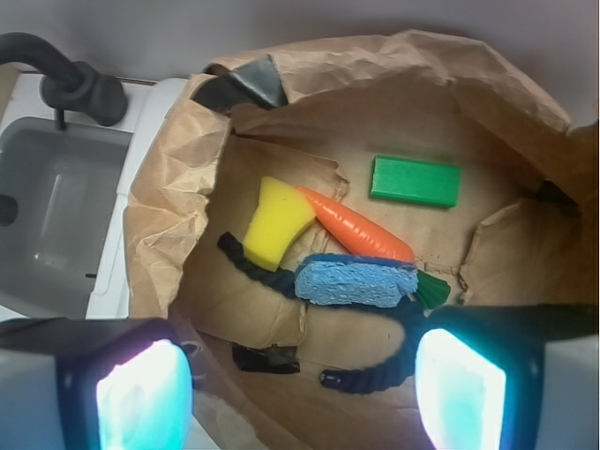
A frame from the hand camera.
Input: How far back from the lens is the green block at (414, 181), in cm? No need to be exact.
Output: Close to 22 centimetres.
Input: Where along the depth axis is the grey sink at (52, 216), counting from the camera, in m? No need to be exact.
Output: I'd say 0.34 metres.
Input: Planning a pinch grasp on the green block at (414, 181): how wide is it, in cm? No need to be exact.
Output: Looks like 3 centimetres.
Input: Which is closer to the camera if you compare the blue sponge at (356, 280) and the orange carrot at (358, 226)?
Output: It's the blue sponge.
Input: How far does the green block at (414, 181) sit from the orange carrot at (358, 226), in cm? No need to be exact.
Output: Roughly 5 centimetres in a straight line.
